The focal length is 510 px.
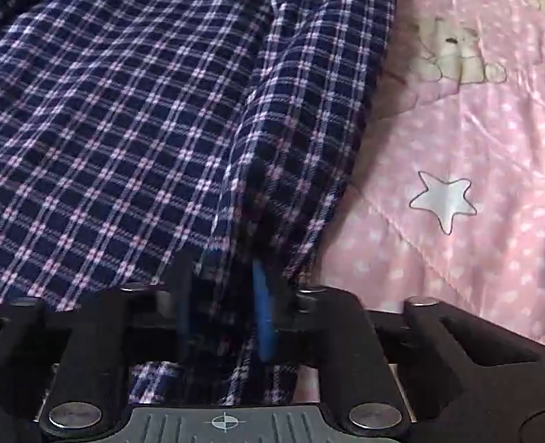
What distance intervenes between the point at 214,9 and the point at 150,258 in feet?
0.448

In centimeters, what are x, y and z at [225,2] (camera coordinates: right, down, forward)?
(-2.3, -11.0, 24.0)

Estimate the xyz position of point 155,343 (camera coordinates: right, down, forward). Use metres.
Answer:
(-0.021, 0.023, 0.090)

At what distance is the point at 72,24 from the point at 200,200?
0.126 meters

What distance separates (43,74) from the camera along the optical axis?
0.697 feet

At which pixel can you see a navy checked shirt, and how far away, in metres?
(29, 105), 0.203 metres

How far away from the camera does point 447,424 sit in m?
0.060

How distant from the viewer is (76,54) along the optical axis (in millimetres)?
222

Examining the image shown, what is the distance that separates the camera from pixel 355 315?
0.090 meters

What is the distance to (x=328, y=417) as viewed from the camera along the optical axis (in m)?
0.065

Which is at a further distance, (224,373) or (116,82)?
(116,82)

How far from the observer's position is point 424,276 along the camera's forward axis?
18.3 cm

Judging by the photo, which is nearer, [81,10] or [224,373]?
[224,373]

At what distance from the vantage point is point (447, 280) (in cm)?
18.2

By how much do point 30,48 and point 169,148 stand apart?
0.098 meters

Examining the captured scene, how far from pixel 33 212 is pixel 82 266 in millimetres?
30

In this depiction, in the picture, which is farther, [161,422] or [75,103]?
[75,103]

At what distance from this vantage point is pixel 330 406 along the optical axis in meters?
0.067
